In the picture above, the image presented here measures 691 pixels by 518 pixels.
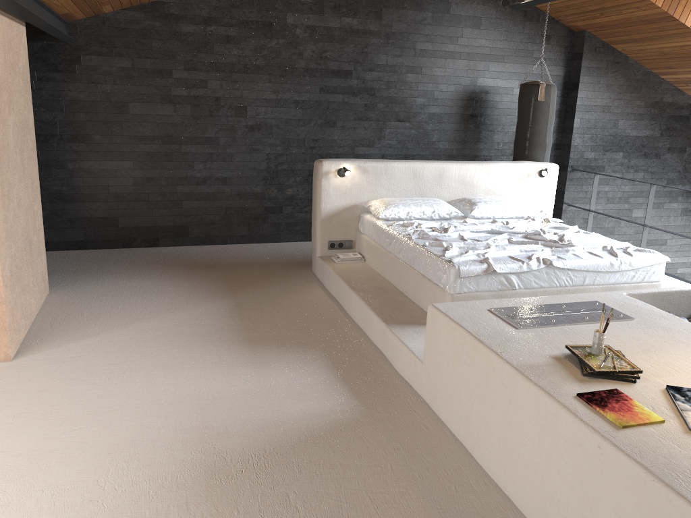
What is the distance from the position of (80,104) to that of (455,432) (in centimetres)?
504

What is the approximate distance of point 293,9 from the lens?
648 cm

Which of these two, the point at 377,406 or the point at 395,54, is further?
the point at 395,54

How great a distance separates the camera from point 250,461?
2810mm

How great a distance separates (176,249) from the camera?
260 inches

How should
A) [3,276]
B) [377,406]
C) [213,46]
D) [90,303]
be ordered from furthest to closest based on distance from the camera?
[213,46], [90,303], [3,276], [377,406]

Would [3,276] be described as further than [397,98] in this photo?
No

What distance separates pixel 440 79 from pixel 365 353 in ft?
14.2

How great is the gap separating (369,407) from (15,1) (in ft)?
10.1

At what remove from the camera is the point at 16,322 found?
3.91 m

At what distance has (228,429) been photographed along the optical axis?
121 inches

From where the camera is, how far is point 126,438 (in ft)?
9.71

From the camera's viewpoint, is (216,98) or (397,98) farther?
(397,98)

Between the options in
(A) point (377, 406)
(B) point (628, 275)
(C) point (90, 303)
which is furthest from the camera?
(C) point (90, 303)

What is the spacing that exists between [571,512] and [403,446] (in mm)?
951

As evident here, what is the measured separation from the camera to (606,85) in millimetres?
7732

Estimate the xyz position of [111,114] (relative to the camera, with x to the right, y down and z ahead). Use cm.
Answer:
(-242, -148, 617)

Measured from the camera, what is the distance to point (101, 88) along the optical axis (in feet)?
20.0

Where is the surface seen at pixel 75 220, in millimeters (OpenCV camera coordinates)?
(-2850, -390, 6326)

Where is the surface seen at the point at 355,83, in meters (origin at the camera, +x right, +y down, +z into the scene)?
(0.11, -2.01, 6.90)

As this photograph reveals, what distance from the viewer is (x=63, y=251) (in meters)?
6.32

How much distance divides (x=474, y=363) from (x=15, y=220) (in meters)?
3.11

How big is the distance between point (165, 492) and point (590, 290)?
10.4 feet
